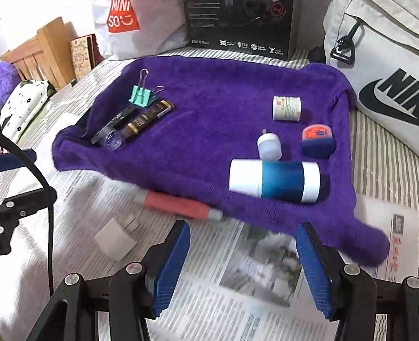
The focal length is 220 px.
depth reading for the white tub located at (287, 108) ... 238 mm
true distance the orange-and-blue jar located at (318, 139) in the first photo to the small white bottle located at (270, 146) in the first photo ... 53 mm
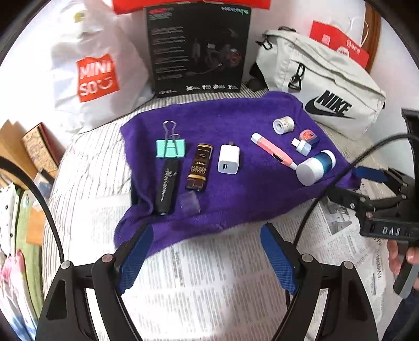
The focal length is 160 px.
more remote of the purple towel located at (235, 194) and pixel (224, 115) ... pixel (224, 115)
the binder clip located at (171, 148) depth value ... 229 mm
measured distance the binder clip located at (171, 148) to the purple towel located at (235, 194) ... 114 mm
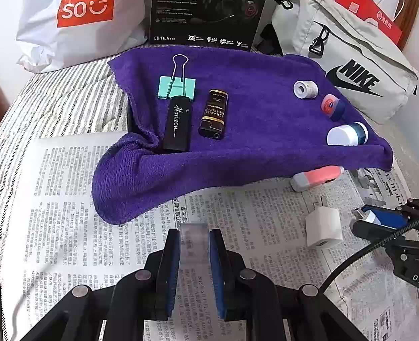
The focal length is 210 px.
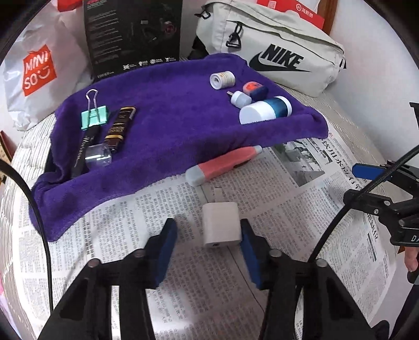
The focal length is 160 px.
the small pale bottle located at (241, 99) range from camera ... 195 mm
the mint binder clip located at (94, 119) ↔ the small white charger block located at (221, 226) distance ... 209 mm
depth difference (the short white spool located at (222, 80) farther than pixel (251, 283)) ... 114 mm
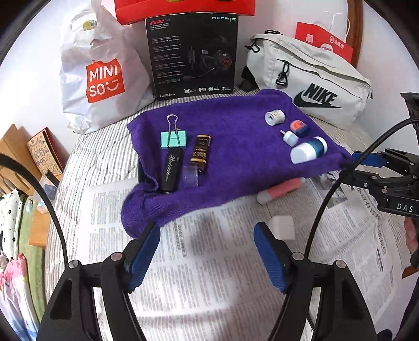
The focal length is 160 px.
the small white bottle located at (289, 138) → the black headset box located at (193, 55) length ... 285 mm
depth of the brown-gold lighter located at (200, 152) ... 239 mm
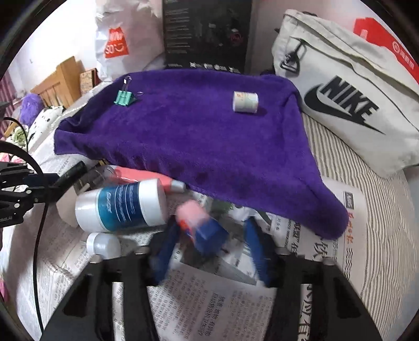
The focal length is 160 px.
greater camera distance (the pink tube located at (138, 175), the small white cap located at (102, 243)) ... the pink tube
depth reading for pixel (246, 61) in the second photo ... 355 mm
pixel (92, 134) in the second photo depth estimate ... 281 mm
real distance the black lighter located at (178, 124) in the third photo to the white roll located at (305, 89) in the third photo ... 217 mm
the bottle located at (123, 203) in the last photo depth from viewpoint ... 98 mm
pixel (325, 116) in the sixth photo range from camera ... 197 mm
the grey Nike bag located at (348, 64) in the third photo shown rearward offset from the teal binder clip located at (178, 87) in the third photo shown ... 76 mm
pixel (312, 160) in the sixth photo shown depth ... 121 mm
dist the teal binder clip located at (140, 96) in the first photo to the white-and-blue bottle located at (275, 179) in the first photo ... 238 mm
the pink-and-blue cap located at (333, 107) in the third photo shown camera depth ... 266 mm
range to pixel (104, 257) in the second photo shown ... 67 mm
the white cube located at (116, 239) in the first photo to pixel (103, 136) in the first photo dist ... 139 mm
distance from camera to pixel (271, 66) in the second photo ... 289 mm
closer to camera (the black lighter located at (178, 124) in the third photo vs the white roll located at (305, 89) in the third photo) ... the black lighter
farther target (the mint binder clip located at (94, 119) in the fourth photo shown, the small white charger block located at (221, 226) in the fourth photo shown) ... the mint binder clip
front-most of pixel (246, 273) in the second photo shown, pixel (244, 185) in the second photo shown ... pixel (246, 273) in the second photo shown
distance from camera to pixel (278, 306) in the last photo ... 42 mm
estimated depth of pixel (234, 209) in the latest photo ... 135 mm
